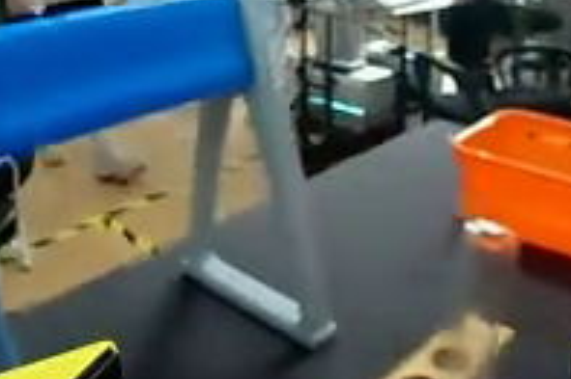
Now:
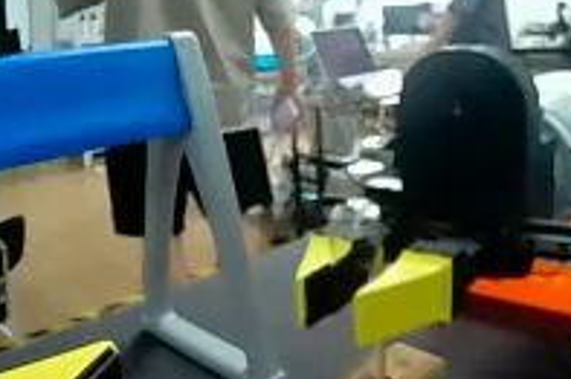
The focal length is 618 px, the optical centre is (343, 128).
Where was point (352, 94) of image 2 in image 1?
[364, 2]
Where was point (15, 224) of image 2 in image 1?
hidden
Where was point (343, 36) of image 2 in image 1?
out of view
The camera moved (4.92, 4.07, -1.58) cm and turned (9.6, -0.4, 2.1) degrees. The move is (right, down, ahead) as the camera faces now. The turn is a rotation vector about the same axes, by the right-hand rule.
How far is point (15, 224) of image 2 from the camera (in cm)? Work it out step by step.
In image 1: hidden, so can't triangulate
Depth by eye ≈ 124.8 cm
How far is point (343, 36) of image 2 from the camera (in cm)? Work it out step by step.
In image 1: out of view, so can't triangulate
Depth by eye ≈ 254.5 cm
